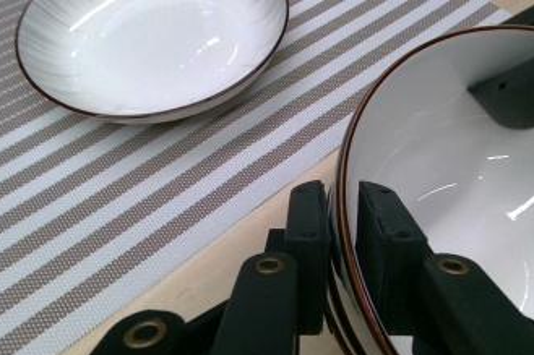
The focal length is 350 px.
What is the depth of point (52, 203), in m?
0.211
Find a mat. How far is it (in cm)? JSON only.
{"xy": [129, 185], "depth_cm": 21.7}
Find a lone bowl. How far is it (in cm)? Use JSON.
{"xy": [151, 55], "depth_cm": 25.7}
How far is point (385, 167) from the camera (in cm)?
12.2
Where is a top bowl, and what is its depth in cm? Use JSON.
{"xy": [486, 177], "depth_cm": 13.9}
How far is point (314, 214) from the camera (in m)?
0.085
